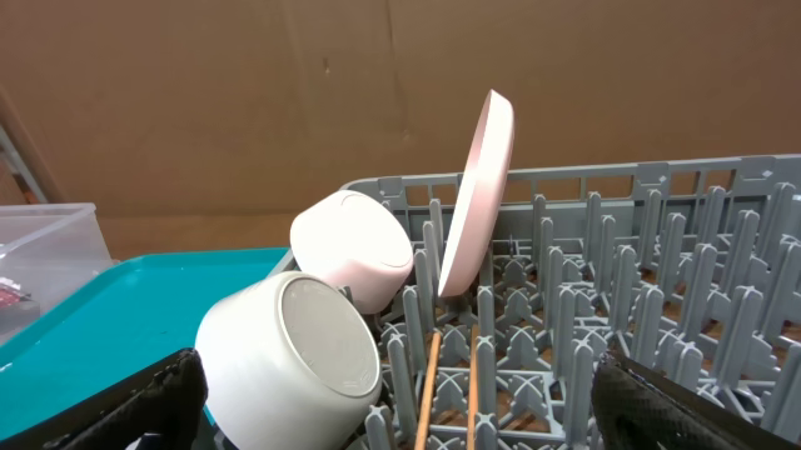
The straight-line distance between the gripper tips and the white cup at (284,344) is 13.0 cm.
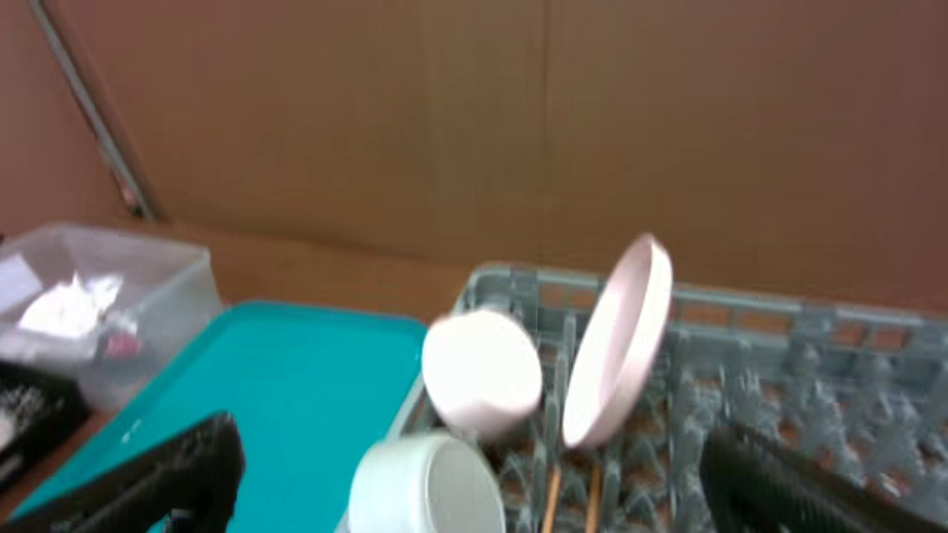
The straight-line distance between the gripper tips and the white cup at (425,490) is 22.1 cm.
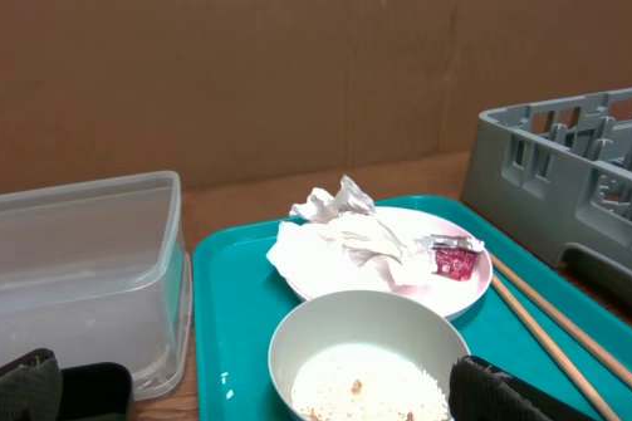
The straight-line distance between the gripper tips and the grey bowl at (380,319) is 22.4 cm.
